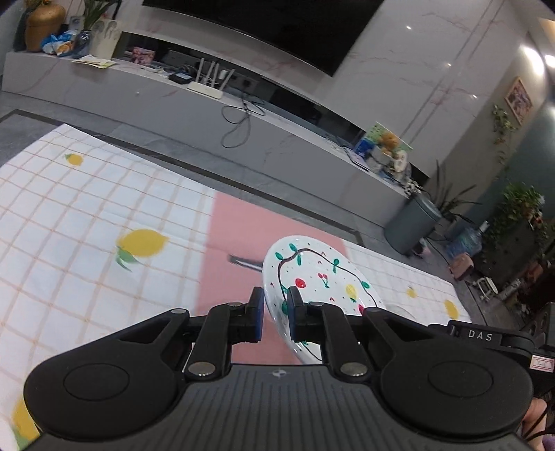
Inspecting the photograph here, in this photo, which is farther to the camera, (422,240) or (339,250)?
(422,240)

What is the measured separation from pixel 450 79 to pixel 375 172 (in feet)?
3.056

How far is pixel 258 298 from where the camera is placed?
0.122 m

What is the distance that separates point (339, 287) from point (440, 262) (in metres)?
2.315

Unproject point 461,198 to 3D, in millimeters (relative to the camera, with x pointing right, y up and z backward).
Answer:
(1541, 280, -1763)

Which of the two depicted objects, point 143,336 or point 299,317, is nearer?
point 143,336

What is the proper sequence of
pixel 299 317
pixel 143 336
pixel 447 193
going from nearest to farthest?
pixel 143 336 → pixel 299 317 → pixel 447 193

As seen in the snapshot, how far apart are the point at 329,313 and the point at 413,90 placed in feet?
5.993

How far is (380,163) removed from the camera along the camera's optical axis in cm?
159.0

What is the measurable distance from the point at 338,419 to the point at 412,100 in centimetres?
188.0

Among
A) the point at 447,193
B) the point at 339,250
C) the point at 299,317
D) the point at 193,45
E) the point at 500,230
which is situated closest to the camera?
the point at 299,317

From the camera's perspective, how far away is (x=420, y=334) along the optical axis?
0.075 metres

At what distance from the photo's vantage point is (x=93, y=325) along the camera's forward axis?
20.4 centimetres

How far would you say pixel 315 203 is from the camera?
60.67 inches

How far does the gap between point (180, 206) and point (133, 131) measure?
1.113 m

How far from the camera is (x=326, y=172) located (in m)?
1.498

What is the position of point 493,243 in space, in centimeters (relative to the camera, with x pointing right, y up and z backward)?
(233.2, -12.0, -208.4)

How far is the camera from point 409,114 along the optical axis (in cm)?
148.1

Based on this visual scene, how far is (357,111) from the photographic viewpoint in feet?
4.866

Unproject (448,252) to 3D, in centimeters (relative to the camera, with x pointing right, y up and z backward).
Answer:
(174.2, -20.9, -223.4)

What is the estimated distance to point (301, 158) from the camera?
1430 millimetres

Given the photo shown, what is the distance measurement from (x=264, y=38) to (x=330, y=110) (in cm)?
62.2
